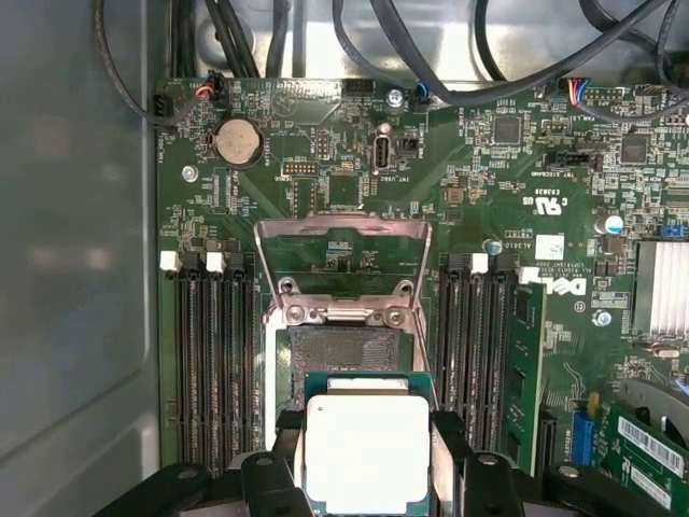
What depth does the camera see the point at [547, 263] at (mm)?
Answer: 200 mm
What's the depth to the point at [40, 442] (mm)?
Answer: 134 mm
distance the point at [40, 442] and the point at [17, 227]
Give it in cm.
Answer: 6.8 cm
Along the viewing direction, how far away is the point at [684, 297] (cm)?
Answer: 18.7 cm
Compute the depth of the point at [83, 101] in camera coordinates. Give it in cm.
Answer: 15.0 cm
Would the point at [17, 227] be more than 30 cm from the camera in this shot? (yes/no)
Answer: No
